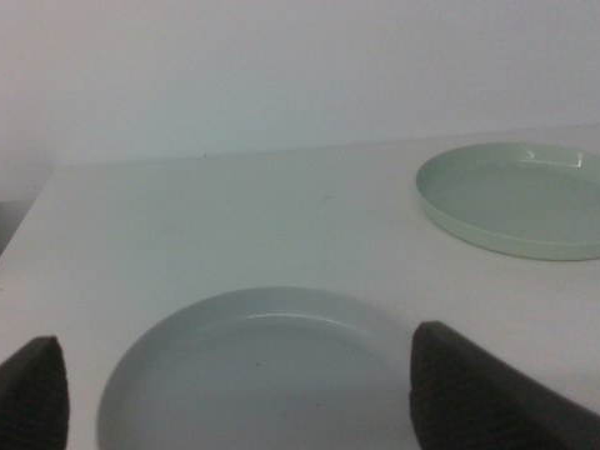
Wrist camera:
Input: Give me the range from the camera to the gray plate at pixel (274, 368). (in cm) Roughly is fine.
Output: 34 centimeters
